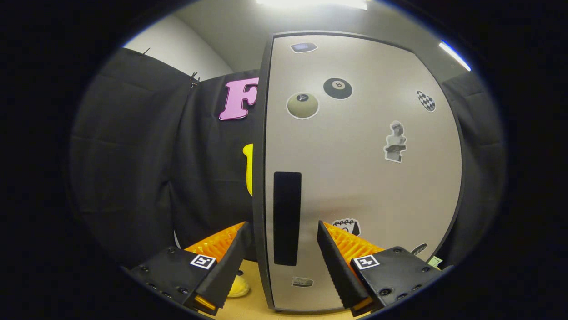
From the lens, point [184, 216] is about 672 millimetres away.
From the lens, point [263, 244] is about 178 millimetres away.
From the lens, point [295, 79] is about 199 millimetres away.
From the lens, point [205, 115] is about 809 millimetres away.
From the lens, point [384, 83] is about 164 millimetres away.
